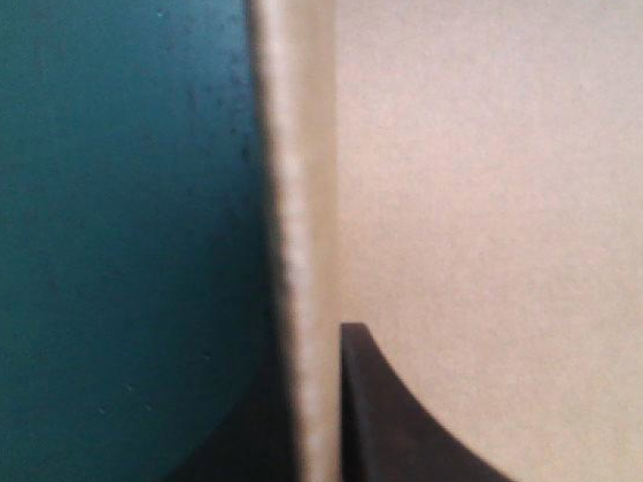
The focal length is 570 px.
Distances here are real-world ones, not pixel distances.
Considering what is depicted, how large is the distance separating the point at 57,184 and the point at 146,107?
0.136 feet

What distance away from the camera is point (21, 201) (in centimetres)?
20.0

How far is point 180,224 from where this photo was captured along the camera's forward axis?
20.3 cm

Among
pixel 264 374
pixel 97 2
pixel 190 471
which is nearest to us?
pixel 190 471

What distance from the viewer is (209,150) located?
19.8cm

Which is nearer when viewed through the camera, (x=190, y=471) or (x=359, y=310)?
(x=190, y=471)

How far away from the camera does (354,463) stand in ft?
0.29

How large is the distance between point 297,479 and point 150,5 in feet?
0.56

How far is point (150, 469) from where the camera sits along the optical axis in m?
0.22

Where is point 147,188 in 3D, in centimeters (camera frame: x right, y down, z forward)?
(-6.1, -1.9, 20.0)

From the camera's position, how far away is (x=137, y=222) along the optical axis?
20.2 centimetres

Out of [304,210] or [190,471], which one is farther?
[304,210]

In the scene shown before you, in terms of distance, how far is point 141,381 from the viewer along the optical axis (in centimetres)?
21.3

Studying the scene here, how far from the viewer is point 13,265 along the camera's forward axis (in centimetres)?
20.4

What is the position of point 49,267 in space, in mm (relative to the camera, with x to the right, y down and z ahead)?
(-97, 10, 205)

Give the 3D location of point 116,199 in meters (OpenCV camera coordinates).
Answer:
(-0.072, -0.015, 0.200)

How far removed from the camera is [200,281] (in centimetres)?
20.7

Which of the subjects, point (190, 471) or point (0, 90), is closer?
point (190, 471)

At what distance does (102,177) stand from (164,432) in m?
0.10

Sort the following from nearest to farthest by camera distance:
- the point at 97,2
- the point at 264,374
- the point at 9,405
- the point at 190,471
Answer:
1. the point at 190,471
2. the point at 264,374
3. the point at 97,2
4. the point at 9,405

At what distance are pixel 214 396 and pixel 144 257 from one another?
5.8cm

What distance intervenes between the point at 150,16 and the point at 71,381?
0.13 meters
